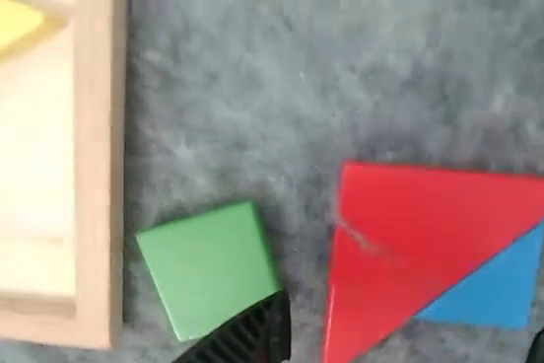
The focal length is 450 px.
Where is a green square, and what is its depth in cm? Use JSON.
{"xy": [207, 268], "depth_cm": 13.4}
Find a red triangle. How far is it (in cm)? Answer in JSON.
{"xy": [415, 242], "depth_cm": 12.7}
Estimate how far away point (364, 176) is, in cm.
12.4
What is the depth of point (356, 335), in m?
0.135
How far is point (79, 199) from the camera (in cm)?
12.9
